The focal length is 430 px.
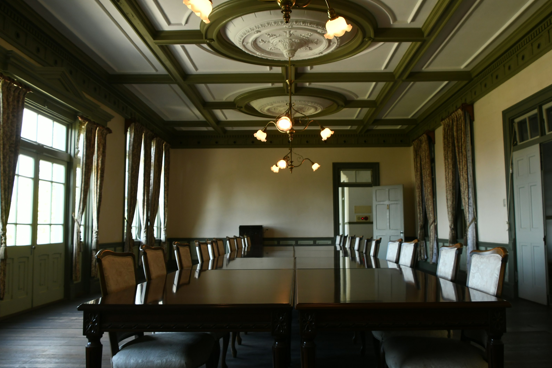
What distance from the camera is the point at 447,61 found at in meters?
6.27

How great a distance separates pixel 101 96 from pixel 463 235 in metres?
6.67

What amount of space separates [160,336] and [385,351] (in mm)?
1166

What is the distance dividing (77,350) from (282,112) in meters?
5.99

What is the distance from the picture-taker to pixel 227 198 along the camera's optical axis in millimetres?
10917

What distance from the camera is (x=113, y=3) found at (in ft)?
14.5

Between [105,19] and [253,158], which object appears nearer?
[105,19]

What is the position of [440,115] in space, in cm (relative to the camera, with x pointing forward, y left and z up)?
(858, -332, 137)

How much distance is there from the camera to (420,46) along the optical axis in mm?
5428

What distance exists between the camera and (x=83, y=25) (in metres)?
5.11

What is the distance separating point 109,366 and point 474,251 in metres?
2.57

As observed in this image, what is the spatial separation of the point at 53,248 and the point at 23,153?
4.47 ft

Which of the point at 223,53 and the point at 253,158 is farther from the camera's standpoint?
the point at 253,158

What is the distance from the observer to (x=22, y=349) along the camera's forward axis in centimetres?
361

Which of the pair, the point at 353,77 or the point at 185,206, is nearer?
the point at 353,77

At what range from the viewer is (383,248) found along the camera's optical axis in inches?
414

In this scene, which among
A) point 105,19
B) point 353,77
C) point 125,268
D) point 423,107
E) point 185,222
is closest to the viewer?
point 125,268

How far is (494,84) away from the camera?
20.6ft

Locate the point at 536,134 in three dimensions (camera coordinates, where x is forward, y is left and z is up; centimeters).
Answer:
(551, -339, 65)

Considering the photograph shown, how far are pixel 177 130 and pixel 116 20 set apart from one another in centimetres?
588

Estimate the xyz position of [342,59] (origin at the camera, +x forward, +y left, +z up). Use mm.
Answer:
(6015, -937, 1742)

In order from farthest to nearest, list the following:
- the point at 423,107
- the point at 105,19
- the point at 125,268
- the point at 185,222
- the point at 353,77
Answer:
the point at 185,222, the point at 423,107, the point at 353,77, the point at 105,19, the point at 125,268

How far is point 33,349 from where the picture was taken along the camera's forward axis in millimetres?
3598
